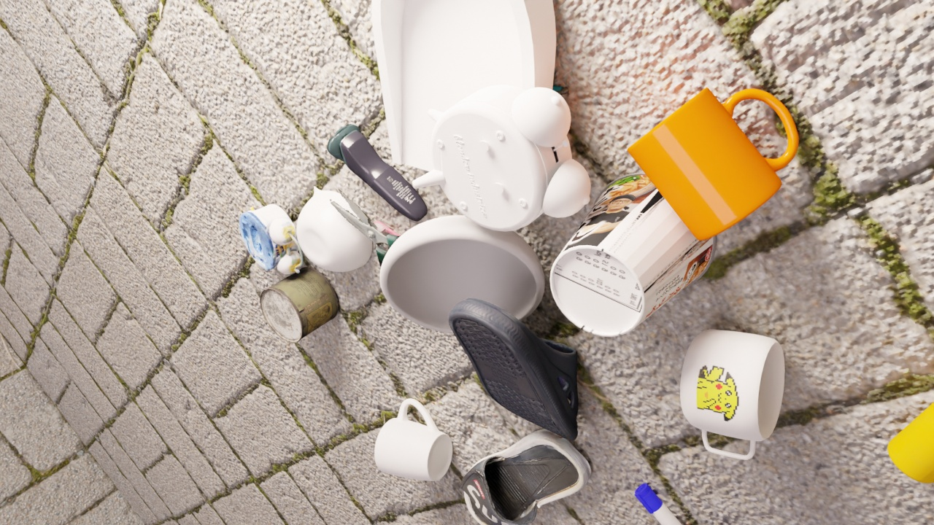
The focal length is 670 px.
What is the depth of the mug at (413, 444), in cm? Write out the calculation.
Edge pixels: (413, 398), (413, 479)
True size ≈ 11.9 cm
Size in the image = 479 − 398 = 81 px
Depth = focal length × true size ÷ size in the image = 670 × 11.9 ÷ 81 = 98.4 cm
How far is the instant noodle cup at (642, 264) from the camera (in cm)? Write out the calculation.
Edge pixels: (673, 210), (571, 322)
True size ≈ 13.6 cm
Size in the image = √((673 − 571)² + (322 − 210)²) = 151 px
Depth = focal length × true size ÷ size in the image = 670 × 13.6 ÷ 151 = 60.3 cm
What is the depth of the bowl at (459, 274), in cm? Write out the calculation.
Edge pixels: (380, 273), (544, 273)
True size ≈ 18.0 cm
Size in the image = 544 − 380 = 164 px
Depth = focal length × true size ÷ size in the image = 670 × 18.0 ÷ 164 = 73.5 cm
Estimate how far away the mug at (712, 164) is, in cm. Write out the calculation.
Edge pixels: (665, 199), (785, 106)
True size ≈ 12.1 cm
Size in the image = √((785 − 665)² + (199 − 106)²) = 152 px
Depth = focal length × true size ÷ size in the image = 670 × 12.1 ÷ 152 = 53.3 cm
